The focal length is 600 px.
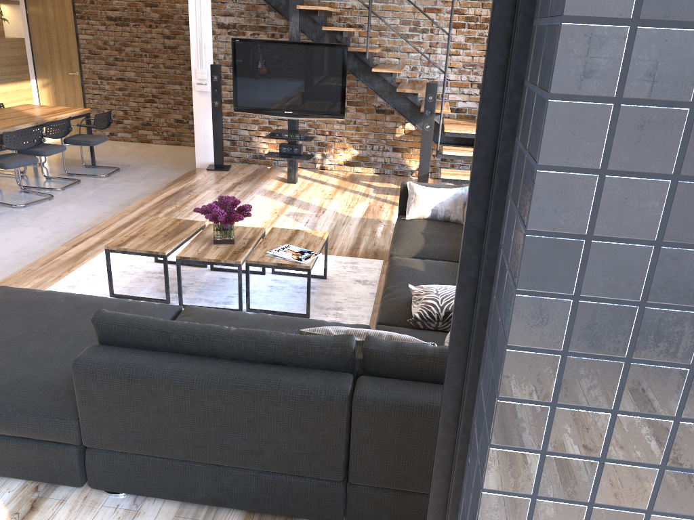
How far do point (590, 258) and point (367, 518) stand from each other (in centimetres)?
189

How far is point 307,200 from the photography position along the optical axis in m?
6.17

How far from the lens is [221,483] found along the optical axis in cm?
215

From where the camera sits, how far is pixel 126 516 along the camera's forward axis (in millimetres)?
2180

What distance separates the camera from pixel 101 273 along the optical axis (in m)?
4.18

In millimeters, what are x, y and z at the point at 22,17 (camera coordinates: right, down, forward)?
(-4846, -3759, 8981)

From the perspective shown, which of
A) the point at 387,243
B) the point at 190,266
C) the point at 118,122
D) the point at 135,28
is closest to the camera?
the point at 190,266

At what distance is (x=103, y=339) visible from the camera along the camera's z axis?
2.17m

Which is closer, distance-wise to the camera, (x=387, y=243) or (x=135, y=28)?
(x=387, y=243)

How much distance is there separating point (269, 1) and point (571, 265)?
6.70m

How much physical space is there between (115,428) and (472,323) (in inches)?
71.6

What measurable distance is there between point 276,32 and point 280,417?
596 centimetres

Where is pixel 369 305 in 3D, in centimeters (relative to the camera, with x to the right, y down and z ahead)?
(14, 24, 391)

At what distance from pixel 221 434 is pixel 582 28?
192 centimetres

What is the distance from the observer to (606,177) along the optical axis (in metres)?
0.44

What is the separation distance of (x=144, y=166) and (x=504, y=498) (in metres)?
8.24

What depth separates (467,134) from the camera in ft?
20.7

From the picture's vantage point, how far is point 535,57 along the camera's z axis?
49cm

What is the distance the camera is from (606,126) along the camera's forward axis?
1.39ft

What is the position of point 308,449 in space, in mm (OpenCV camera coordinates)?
(-133, 614, 2047)

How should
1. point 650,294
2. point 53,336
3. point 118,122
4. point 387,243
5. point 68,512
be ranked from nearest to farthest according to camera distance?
point 650,294 → point 68,512 → point 53,336 → point 387,243 → point 118,122

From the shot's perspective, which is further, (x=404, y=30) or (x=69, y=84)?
(x=69, y=84)

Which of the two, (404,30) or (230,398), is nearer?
(230,398)
